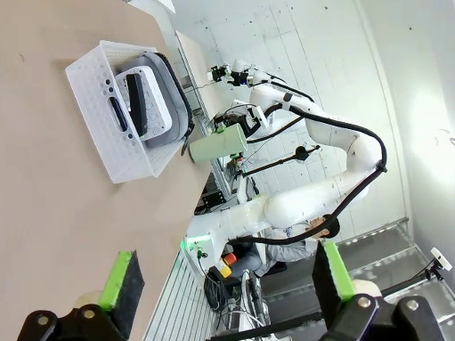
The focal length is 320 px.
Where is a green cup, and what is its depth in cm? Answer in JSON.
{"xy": [227, 142], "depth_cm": 92.8}
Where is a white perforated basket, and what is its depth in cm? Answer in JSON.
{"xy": [128, 160], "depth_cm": 46.0}
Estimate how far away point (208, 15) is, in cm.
335.1
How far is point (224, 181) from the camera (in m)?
2.174
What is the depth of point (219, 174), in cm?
217.8
